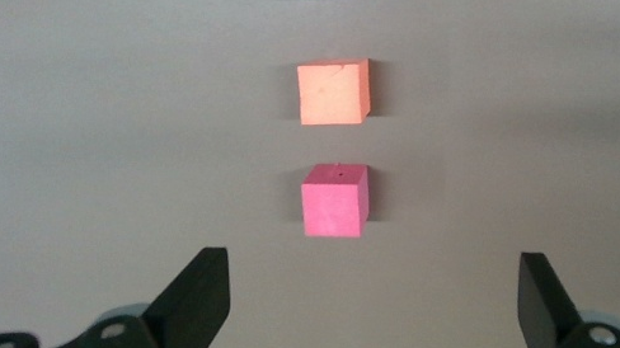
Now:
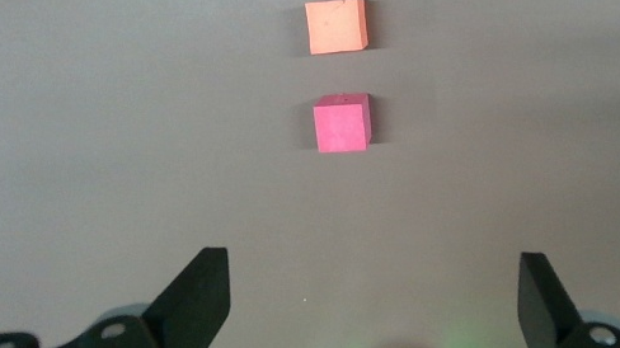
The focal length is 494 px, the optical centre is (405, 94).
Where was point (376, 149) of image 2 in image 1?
[374, 228]
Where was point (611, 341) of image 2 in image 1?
on the gripper
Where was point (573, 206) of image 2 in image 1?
[597, 307]
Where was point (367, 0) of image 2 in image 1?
[372, 61]
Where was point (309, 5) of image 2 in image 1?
[302, 69]
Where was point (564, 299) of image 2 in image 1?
on the gripper
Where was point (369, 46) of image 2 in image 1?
[371, 113]
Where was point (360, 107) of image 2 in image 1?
[355, 187]
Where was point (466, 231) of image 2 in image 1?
[471, 326]
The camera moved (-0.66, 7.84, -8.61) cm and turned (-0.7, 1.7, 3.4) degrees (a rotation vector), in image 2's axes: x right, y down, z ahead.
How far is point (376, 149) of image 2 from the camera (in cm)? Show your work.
In image 1: (374, 228)
Lens distortion: small
Without the rotation = (374, 228) rotated by (0.7, -1.7, -3.4) degrees = (367, 224)
Disparity in y = 224 - 149 = 75 px
Pixels from centre = 224 - 94 = 130 px
Depth = (focal length * move down - pixels from centre * move ahead) / disparity = (494 * 7.84 - 130 * (-8.61)) / 75 = (3872.96 - (-1119.3)) / 75 = 4992.26 / 75 = 66.6 cm
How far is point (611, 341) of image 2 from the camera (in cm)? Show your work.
In image 1: it moves with the camera, so can't triangulate
Depth by eye ≈ 10.2 cm
